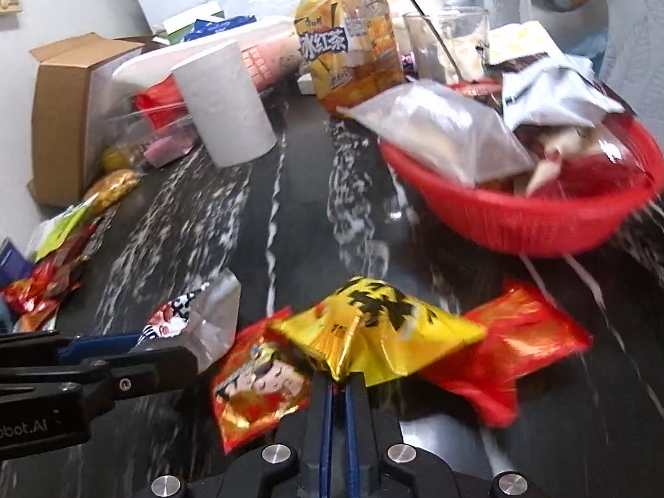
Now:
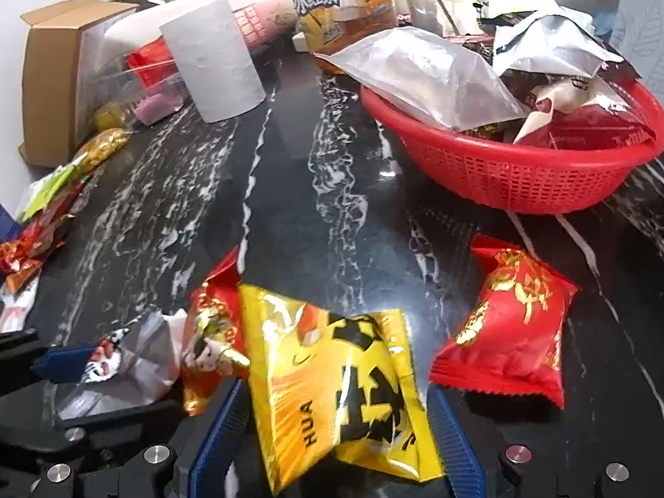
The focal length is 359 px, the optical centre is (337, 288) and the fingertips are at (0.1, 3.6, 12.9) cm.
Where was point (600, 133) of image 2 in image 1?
[604, 179]
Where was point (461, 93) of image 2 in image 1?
[479, 150]
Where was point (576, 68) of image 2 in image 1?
[581, 118]
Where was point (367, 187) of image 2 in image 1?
[386, 235]
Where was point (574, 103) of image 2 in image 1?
[579, 152]
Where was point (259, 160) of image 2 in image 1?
[277, 207]
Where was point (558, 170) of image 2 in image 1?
[568, 218]
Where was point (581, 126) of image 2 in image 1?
[586, 174]
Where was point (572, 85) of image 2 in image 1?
[576, 134]
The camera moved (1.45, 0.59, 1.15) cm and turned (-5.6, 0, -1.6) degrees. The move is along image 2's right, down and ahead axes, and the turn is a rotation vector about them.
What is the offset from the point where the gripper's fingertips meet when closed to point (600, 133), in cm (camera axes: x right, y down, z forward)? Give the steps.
Match in image 1: (604, 179)
Lens distortion: too large to triangulate
Estimated depth ≈ 11.6 cm
Right of the camera ≈ 11.6 cm
Down from the camera ≈ -6.9 cm
From the fingertips = (right, down, depth) − fingertips = (11.6, -6.9, 11.6) − (0.1, 3.6, 12.9) = (11.5, -10.5, -1.3) cm
Between the fingers? no
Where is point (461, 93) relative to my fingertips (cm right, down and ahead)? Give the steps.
Match in image 1: (479, 150)
Lens distortion: significant, but it mostly cancels in the depth
Corrected for the turn = (479, 150) rotated by (5.6, 0, 1.6) degrees = (490, 112)
Disparity in x = 490 − 461 = 29 px
Pixels from centre = 490 − 337 = 153 px
Depth = (focal length × move right − pixels from centre × move ahead) / disparity = (359 × 1.45 − 153 × 1.15) / 29 = (520.55 − 175.95) / 29 = 344.6 / 29 = 11.9 cm
Right of the camera ≈ 4.8 cm
Down from the camera ≈ -7.6 cm
From the fingertips = (right, down, depth) − fingertips = (4.8, -7.6, 11.9) − (0.1, 3.6, 12.9) = (4.7, -11.2, -1.0) cm
Between the fingers? no
